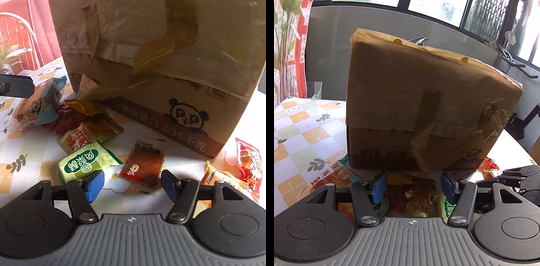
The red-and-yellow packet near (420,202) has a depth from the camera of 23.0 cm.
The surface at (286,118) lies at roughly 33.1 cm from the camera.
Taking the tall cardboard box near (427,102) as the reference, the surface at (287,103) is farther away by 18.6 cm.
